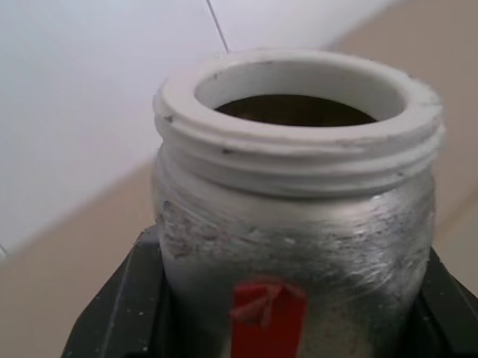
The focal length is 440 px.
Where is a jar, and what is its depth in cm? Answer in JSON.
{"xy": [298, 211], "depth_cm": 5.4}
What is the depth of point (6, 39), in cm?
50.5
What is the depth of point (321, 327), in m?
0.060
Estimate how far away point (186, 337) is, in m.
0.070
